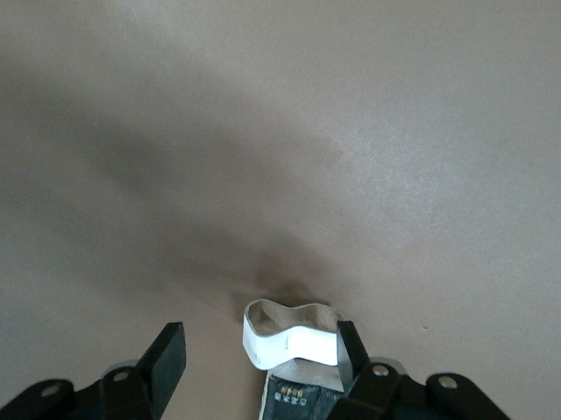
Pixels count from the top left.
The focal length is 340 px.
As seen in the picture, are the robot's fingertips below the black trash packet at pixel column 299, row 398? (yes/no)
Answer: no
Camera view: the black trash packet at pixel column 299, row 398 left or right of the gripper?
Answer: right
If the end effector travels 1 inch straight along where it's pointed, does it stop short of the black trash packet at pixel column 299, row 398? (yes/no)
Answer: no
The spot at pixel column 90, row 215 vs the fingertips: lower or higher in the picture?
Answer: higher
